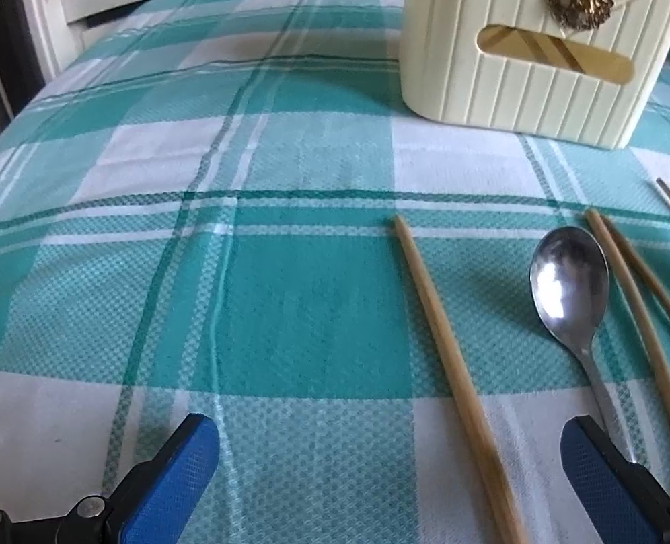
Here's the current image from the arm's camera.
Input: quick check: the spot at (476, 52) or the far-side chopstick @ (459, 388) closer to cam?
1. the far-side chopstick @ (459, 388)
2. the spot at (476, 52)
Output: 1
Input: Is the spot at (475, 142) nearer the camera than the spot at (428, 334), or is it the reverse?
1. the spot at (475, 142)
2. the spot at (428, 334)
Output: 2
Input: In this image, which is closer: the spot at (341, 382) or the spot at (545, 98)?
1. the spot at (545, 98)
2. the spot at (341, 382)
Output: 2
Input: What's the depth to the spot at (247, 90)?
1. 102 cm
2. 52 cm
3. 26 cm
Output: 3
